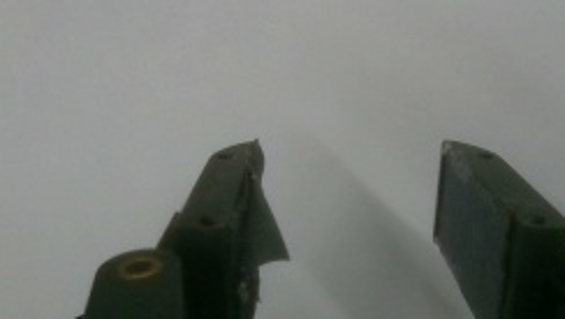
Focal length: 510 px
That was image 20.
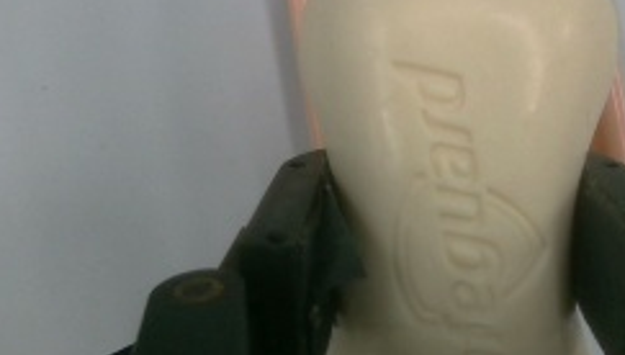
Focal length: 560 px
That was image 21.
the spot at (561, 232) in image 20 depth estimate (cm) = 6.7
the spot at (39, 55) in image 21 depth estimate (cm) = 18.6
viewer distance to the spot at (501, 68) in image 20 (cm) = 14.4
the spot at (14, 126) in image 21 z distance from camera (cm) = 18.6
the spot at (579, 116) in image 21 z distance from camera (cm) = 8.0
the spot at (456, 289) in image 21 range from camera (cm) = 8.0
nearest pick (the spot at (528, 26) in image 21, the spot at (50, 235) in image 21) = spot at (528, 26) in image 21
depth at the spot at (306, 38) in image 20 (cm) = 15.5
